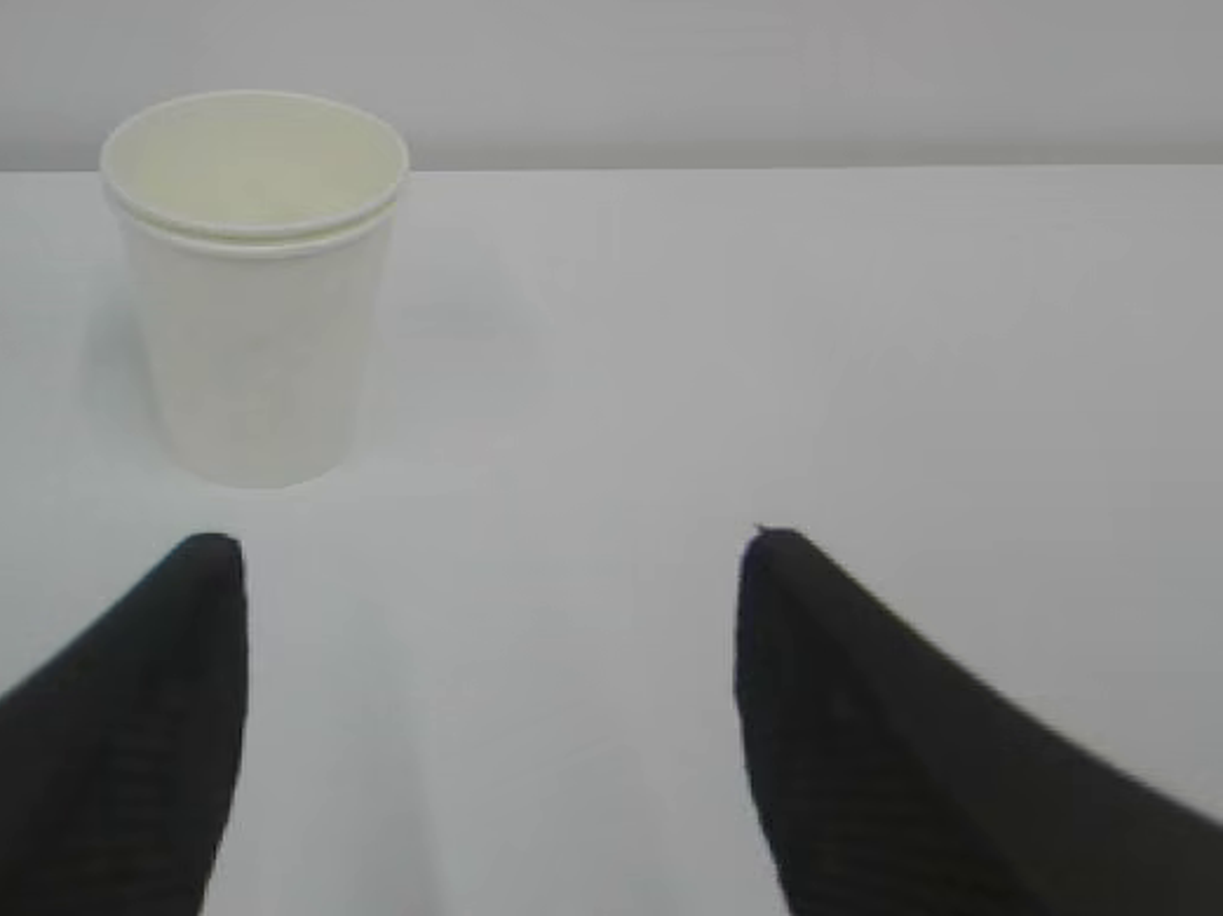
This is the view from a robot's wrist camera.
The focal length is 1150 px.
How wide is the cup, for grasping purposes? Use a full sentence.
A gripper closing on the cup needs an opening of about 6.0 cm.
From this vantage point, how far off is the cup? Use a full sentence.
The cup sits 26.2 cm from the camera.
How long does the cup measure from end to end? Use a full sentence.
The object referred to as the cup is roughly 10.2 cm long.
